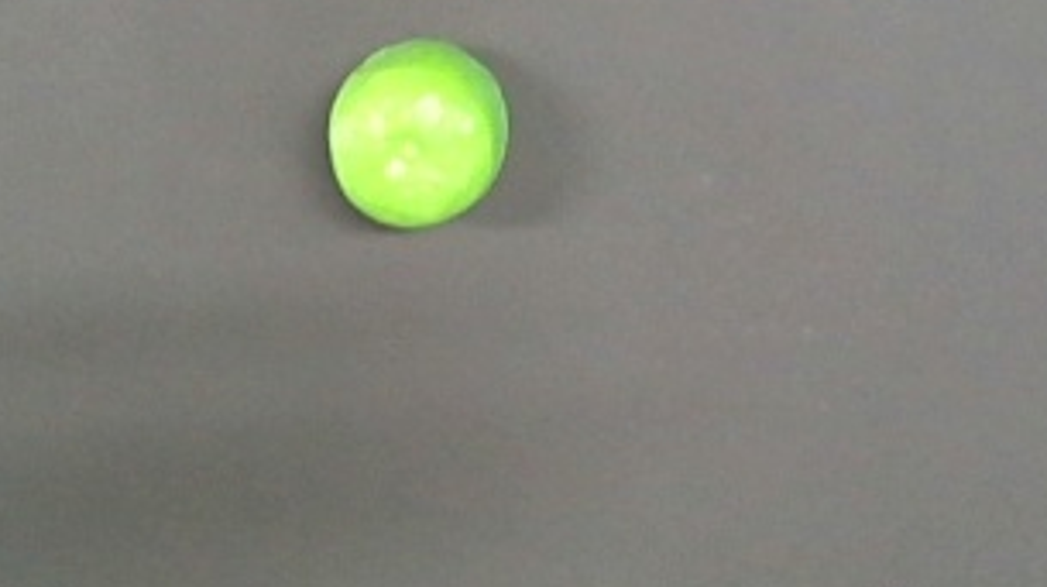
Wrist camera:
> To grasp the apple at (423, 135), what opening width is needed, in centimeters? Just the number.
7
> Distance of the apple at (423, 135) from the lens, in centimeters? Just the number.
53
